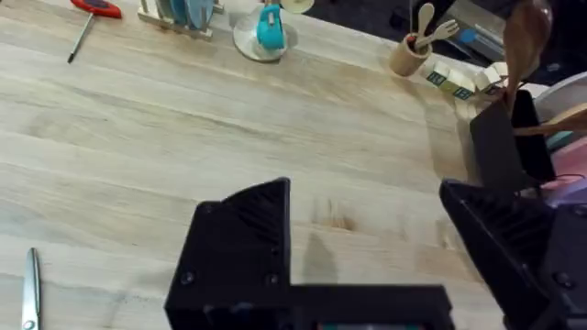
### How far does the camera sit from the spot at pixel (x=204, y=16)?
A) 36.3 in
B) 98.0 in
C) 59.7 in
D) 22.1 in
D) 22.1 in

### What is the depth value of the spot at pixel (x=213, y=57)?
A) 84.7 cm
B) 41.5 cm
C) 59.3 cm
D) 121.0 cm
C) 59.3 cm

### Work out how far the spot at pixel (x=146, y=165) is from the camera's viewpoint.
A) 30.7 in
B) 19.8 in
B) 19.8 in

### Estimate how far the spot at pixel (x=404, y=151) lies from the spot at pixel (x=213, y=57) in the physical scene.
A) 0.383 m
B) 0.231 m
A) 0.383 m

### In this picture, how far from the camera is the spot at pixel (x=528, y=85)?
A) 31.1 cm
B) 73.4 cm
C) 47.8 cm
B) 73.4 cm

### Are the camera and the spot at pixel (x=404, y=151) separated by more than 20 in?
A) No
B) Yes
B) Yes

